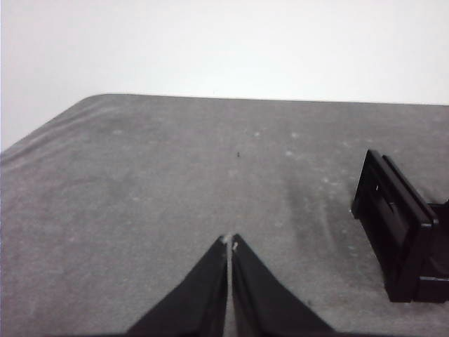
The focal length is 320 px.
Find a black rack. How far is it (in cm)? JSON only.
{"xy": [400, 232], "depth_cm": 25.7}
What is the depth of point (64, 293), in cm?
26.2
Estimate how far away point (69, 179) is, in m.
0.417
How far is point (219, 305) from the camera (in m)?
0.096
